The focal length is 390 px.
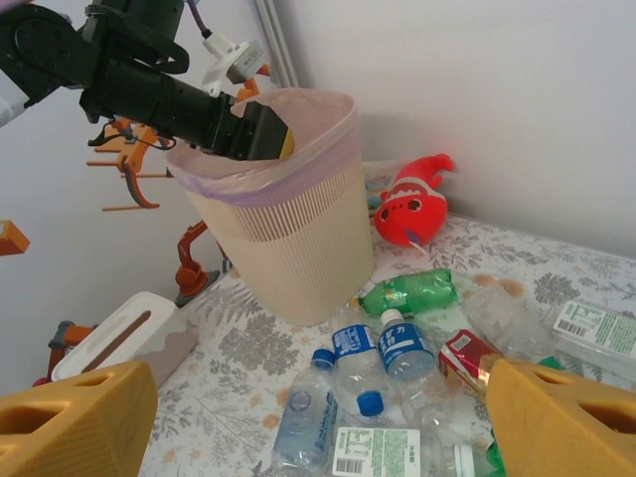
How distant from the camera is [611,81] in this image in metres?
0.499

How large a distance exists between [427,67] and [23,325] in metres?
0.817

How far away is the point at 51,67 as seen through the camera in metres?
0.309

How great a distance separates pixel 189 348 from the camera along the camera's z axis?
2.189ft

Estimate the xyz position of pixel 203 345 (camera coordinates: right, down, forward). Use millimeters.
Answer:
(-201, 187, 678)

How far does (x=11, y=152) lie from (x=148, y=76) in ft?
1.211

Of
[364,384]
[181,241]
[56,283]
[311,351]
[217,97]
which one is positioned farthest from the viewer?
[181,241]

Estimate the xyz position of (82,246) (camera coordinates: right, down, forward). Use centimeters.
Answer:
(-41.7, 1.6, 68.6)

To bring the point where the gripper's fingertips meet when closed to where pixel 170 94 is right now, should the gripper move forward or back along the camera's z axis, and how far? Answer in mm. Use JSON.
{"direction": "forward", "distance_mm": 288}

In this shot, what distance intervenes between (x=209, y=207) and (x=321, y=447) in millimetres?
311

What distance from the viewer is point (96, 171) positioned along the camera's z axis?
0.669 meters

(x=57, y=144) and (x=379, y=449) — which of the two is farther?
(x=57, y=144)

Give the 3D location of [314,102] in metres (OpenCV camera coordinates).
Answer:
(-0.007, -0.201, 0.584)

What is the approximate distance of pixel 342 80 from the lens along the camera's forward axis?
83.4cm

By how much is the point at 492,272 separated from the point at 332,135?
34.7cm

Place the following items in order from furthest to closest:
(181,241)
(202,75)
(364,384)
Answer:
1. (181,241)
2. (202,75)
3. (364,384)

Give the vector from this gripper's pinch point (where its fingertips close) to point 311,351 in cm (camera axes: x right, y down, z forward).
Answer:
(-1.2, 14.0, 50.8)

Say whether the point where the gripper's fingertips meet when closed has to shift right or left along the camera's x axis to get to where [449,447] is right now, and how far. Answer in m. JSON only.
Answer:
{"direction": "right", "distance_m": 0.138}

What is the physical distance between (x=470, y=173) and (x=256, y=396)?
542mm

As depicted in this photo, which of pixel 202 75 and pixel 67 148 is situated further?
pixel 202 75

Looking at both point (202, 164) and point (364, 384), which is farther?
point (202, 164)

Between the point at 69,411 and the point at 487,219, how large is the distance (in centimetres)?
80.0

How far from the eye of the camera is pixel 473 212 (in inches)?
30.93

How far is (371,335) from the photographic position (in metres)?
0.533

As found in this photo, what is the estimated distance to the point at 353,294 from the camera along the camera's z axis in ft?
2.144

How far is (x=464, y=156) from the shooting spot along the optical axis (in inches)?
28.64

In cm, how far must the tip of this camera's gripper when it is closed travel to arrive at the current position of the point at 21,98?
34.7
